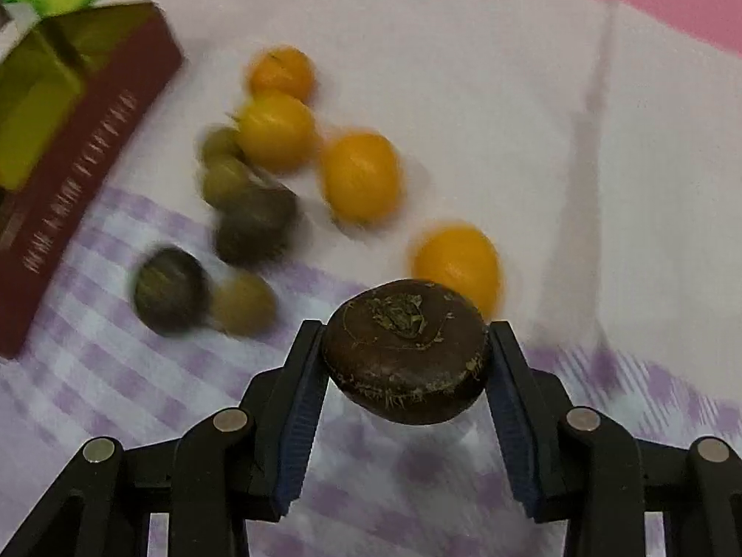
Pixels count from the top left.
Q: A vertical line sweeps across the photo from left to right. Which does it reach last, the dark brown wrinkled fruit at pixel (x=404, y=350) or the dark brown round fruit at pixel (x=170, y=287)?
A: the dark brown wrinkled fruit
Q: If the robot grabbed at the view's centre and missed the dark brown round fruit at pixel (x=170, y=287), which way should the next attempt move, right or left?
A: left
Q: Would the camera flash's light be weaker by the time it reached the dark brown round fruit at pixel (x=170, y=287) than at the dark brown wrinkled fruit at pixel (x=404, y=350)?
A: yes
